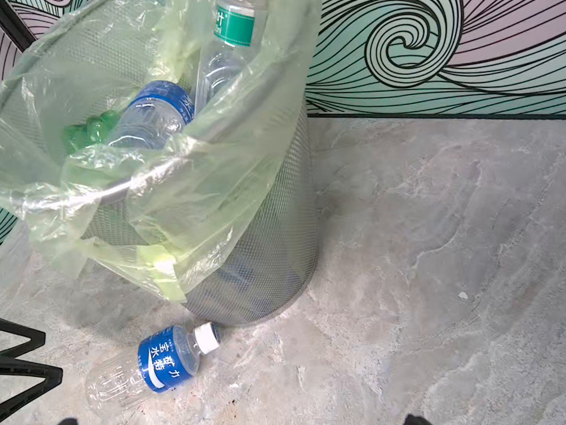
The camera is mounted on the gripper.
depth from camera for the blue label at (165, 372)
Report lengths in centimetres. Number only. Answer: 35.7
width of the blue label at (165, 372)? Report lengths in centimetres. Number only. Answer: 4.5
